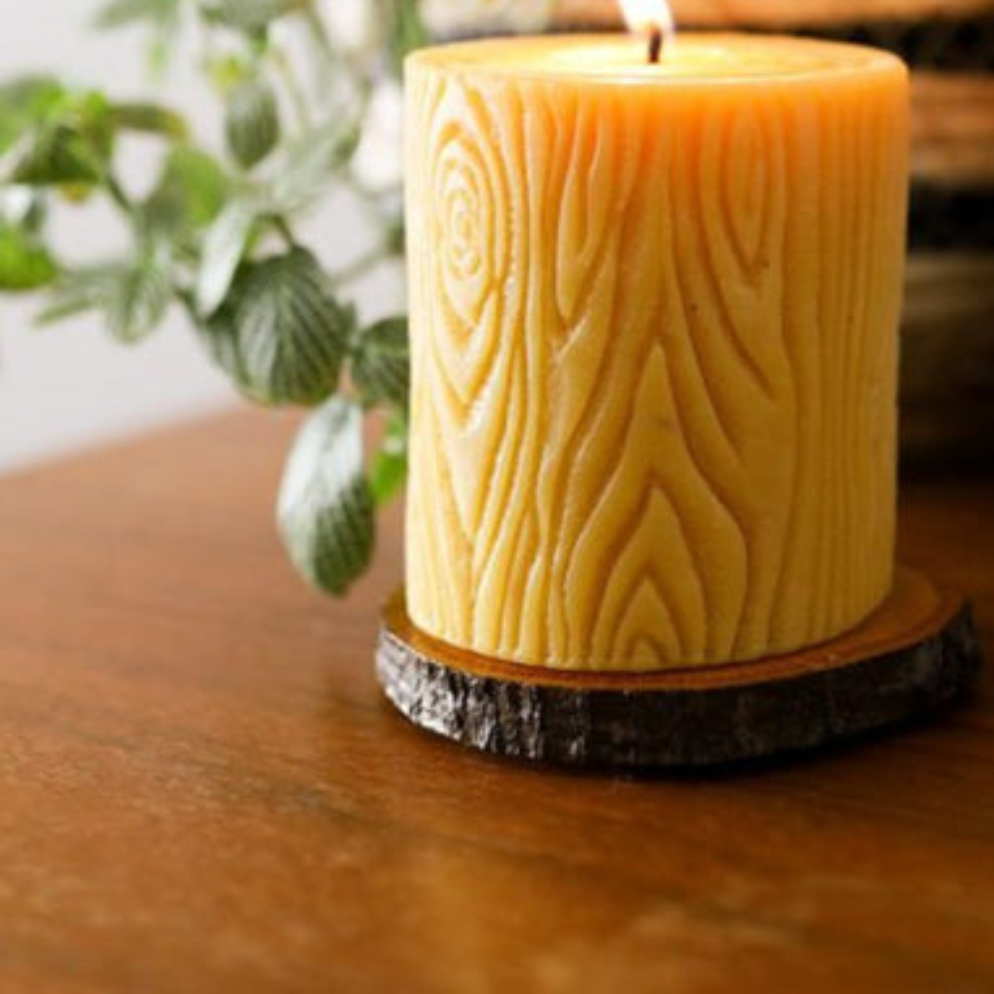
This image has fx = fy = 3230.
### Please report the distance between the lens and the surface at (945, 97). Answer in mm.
Approx. 626 mm.

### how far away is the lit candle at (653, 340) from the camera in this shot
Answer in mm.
Approx. 487 mm.

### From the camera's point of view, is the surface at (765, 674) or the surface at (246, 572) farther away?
The surface at (246, 572).

